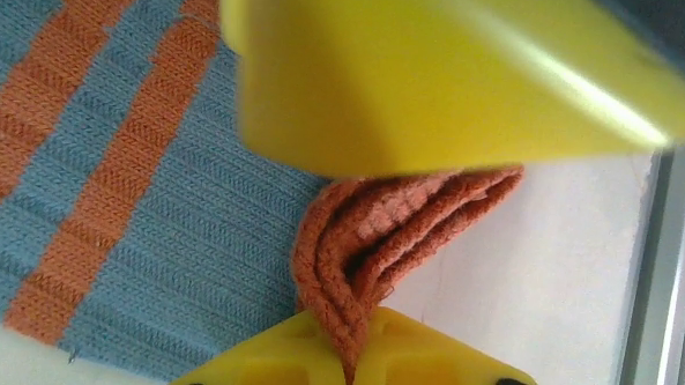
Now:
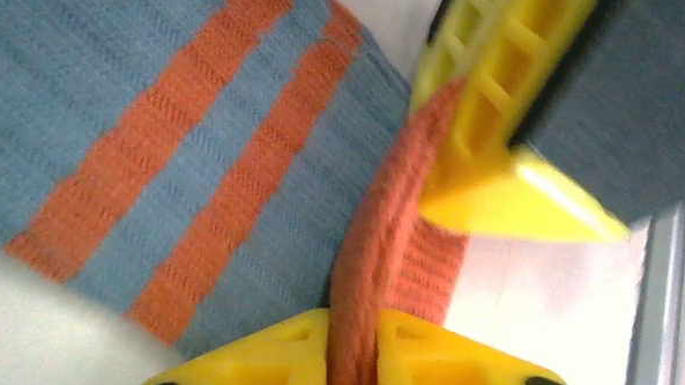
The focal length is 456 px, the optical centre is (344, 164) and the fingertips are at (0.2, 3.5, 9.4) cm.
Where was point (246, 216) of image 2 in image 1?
[118, 214]
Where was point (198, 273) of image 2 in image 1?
[72, 276]
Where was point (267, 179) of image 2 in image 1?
[138, 174]
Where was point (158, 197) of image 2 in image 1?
[13, 213]
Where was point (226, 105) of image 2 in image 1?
[80, 110]
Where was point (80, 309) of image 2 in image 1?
out of view
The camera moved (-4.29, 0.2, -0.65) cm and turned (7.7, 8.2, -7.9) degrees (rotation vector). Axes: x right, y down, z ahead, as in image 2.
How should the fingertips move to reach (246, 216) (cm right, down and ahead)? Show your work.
In image 1: (118, 214)
Lens distortion: small
Corrected for the turn = (118, 214) rotated by (-7.7, -8.2, 7.9) degrees = (14, 244)
Shift in x = 14 - 246 = -232 px
Pixels from centre = 14 - 344 = -330 px
Depth = (focal length · move right - pixels from centre · move ahead) / shift = (456 · (-4.29) - (-330) · (-0.65)) / (-232) = (-1956.24 - 214.5) / (-232) = -2170.74 / (-232) = 9.4 cm
Right of the camera = (x - centre x) · depth / focal length = (246 - 344) · 9.4 / 456 = -2.0 cm
Down from the camera = (y - centre y) · depth / focal length = (216 - 164) · 9.4 / 456 = 1.1 cm
Offset = (right, down, depth) - fingertips = (-2.0, 1.1, 9.4) - (0.2, 3.5, 9.4) = (-2.2, -2.4, 0.0) cm
Between the fingers? no
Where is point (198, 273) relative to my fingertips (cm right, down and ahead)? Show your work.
In image 1: (72, 276)
Lens distortion: small
Corrected for the turn = (72, 276) rotated by (-7.7, -8.2, 7.9) degrees = (-60, 310)
Shift in x = -60 - 198 = -258 px
Pixels from centre = -60 - 344 = -404 px
Depth = (focal length · move right - pixels from centre · move ahead) / shift = (456 · (-4.29) - (-404) · (-0.65)) / (-258) = (-1956.24 - 262.6) / (-258) = -2218.84 / (-258) = 8.6 cm
Right of the camera = (x - centre x) · depth / focal length = (198 - 344) · 8.6 / 456 = -2.8 cm
Down from the camera = (y - centre y) · depth / focal length = (273 - 164) · 8.6 / 456 = 2.1 cm
Offset = (right, down, depth) - fingertips = (-2.8, 2.1, 8.6) - (0.2, 3.5, 9.4) = (-3.0, -1.4, -0.8) cm
Between the fingers? maybe
